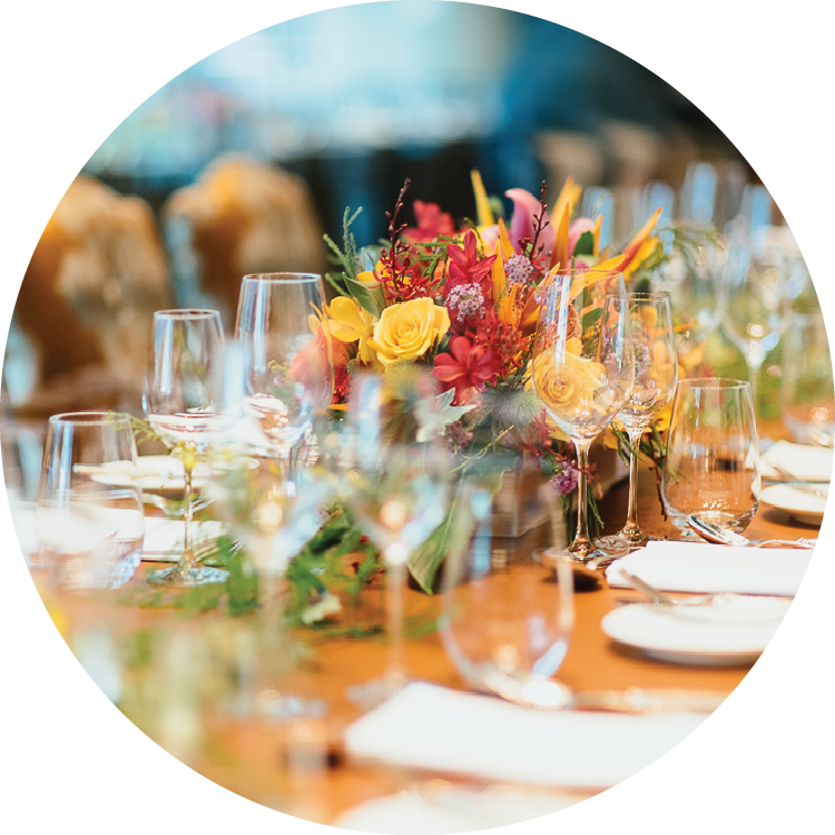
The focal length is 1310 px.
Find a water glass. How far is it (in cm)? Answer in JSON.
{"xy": [508, 597], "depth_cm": 82.6}
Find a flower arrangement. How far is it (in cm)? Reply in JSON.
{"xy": [473, 318], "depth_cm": 92.1}
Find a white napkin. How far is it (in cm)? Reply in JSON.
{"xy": [512, 739], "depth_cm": 78.2}
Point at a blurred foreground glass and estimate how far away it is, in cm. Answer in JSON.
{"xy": [396, 487], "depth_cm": 86.0}
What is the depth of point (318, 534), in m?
0.874
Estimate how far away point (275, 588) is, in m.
0.856
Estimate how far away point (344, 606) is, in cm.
85.7
